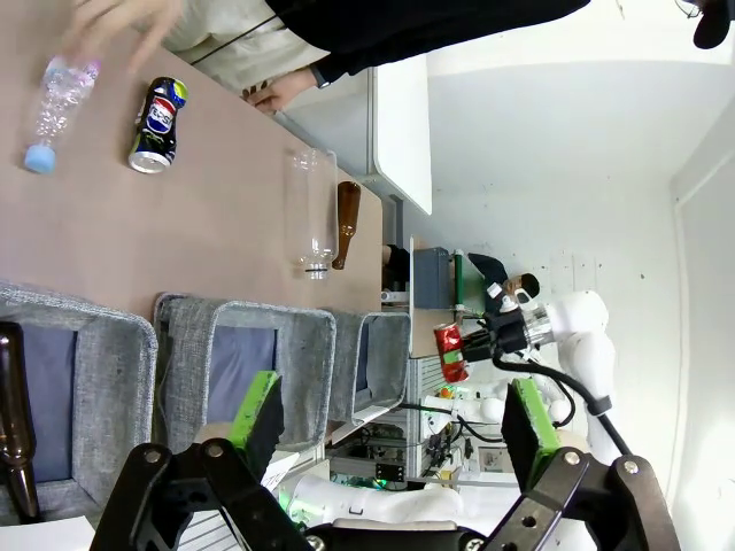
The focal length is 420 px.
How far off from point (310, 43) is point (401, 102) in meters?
0.803

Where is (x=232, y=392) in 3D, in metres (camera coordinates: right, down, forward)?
(-0.196, 0.161, 0.571)

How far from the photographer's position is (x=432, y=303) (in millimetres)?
2077

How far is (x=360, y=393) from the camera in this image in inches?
38.01

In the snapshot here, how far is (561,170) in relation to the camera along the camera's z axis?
9.210ft

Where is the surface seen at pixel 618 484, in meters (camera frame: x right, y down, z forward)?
(0.064, 0.052, 0.084)

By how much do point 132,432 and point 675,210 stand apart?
142.00 inches

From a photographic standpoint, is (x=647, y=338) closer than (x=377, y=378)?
No

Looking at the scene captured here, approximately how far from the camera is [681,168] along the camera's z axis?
2.384 m

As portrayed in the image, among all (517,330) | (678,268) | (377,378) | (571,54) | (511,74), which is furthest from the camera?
(678,268)

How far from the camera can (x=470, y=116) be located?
2306 millimetres

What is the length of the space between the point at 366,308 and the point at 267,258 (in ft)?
1.352

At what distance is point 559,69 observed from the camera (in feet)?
5.705

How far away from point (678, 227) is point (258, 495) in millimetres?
3562

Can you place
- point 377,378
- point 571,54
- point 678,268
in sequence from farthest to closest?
point 678,268 → point 571,54 → point 377,378

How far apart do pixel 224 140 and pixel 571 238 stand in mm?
3094

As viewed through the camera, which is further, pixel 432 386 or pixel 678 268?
pixel 678 268

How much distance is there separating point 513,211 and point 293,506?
2.990 metres

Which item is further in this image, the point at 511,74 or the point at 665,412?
the point at 665,412

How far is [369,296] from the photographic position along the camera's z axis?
41.85 inches

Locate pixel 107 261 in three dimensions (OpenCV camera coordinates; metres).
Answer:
(-0.288, -0.023, 0.400)

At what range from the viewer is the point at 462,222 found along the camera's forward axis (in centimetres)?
348.9

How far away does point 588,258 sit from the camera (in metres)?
2.984
